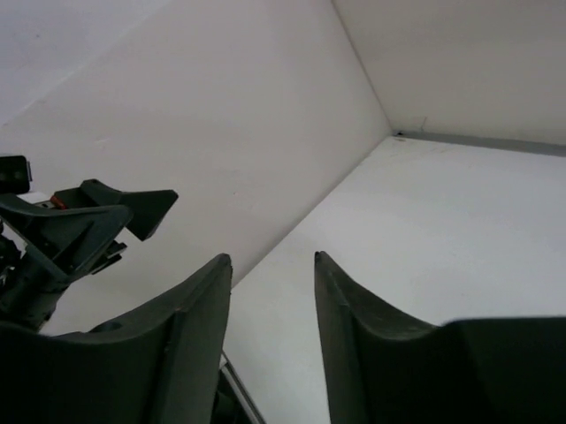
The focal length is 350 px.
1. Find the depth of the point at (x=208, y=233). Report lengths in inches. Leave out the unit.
32
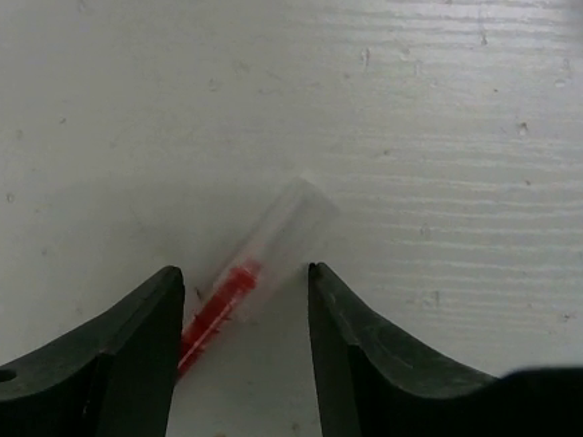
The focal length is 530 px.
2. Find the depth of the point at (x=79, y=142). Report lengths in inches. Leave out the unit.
6
